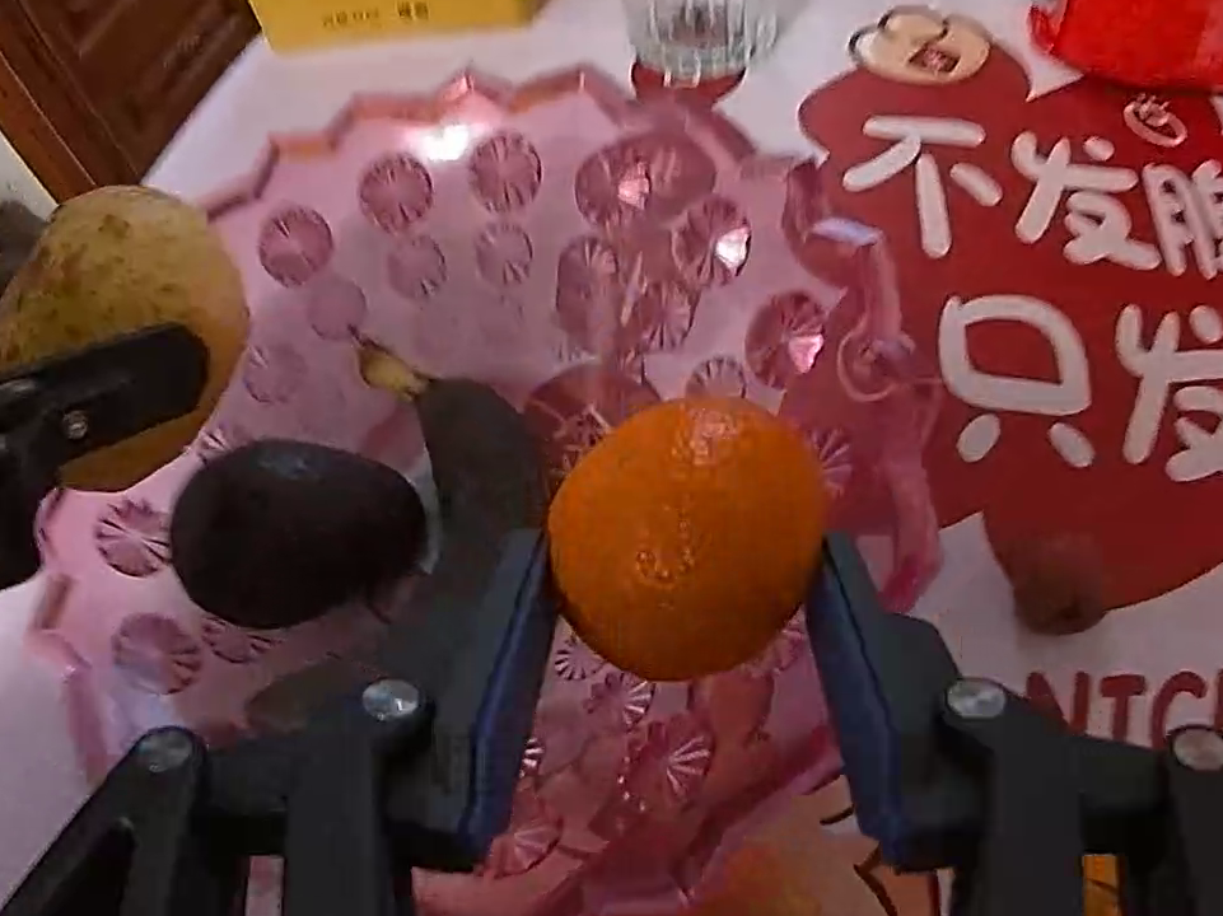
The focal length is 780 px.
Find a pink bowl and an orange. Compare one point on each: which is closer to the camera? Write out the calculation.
Pink bowl: pixel (475, 186), depth ≈ 27.6 cm
Orange: pixel (687, 536), depth ≈ 10.5 cm
Compare the depths: 10.5 < 27.6
Closer: orange
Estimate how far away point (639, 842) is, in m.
0.140
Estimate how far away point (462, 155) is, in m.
0.274
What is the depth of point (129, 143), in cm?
101.1
